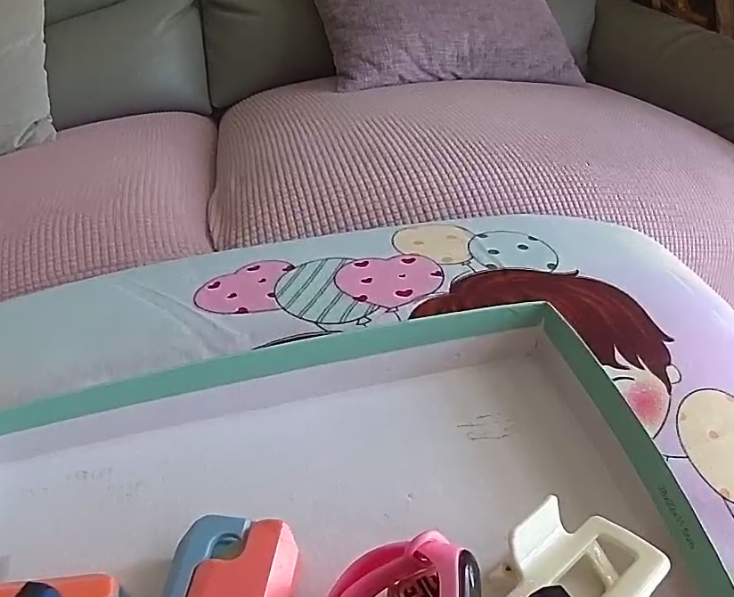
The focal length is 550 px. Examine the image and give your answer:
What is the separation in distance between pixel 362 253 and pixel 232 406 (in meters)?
0.15

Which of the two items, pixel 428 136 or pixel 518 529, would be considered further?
pixel 428 136

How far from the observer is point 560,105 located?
68.4cm

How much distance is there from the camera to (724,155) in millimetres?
611

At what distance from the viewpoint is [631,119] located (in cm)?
66.7

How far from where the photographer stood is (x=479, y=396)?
0.24m

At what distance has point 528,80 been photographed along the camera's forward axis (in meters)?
0.80

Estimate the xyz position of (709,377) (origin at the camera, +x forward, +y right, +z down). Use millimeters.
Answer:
(247, 181, 29)

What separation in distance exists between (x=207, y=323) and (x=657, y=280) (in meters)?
0.28

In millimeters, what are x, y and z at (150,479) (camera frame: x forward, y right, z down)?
(204, -89, 73)

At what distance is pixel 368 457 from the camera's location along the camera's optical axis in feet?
0.70

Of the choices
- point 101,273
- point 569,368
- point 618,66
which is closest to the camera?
point 569,368

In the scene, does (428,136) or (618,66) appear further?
(618,66)

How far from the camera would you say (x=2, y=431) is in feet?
0.66

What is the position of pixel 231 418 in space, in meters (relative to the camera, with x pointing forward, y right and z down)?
(0.230, -0.059, 0.052)

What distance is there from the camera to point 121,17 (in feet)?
2.61

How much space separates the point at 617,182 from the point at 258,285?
1.246ft

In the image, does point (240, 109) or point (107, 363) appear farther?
point (240, 109)

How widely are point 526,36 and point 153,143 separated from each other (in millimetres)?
582

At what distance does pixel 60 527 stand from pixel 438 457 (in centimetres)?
15.9

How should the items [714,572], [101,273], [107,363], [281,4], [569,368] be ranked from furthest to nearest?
[281,4], [101,273], [107,363], [569,368], [714,572]

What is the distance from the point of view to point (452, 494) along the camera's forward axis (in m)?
0.20

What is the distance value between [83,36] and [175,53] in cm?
16.4
